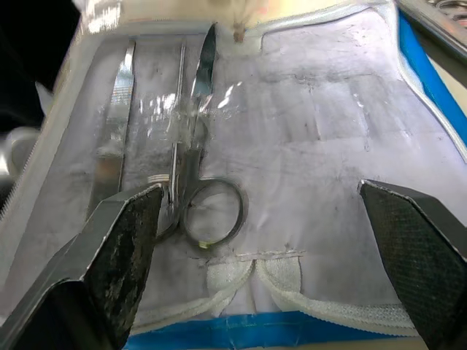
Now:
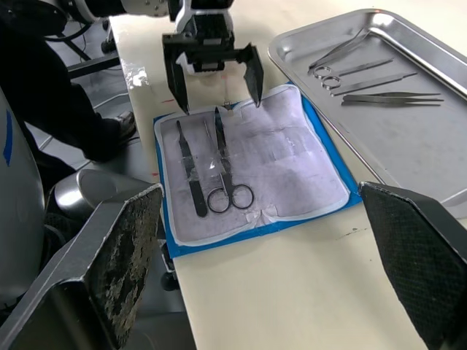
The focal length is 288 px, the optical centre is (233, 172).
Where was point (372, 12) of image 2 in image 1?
out of view
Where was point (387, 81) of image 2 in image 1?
out of view
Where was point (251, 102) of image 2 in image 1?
[287, 25]
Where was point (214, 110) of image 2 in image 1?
[207, 31]
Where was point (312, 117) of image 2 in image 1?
[419, 62]
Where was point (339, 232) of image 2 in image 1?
out of view
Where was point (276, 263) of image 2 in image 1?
out of view
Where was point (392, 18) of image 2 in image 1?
out of view
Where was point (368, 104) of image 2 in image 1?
out of view
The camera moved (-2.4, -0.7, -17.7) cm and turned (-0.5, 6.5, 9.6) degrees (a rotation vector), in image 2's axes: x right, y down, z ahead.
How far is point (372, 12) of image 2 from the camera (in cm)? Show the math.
Same point in image 1: out of view, so can't triangulate
Depth by eye: about 39.9 cm
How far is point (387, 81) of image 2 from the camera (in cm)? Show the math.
Same point in image 1: out of view, so can't triangulate
Depth by eye: about 36.3 cm
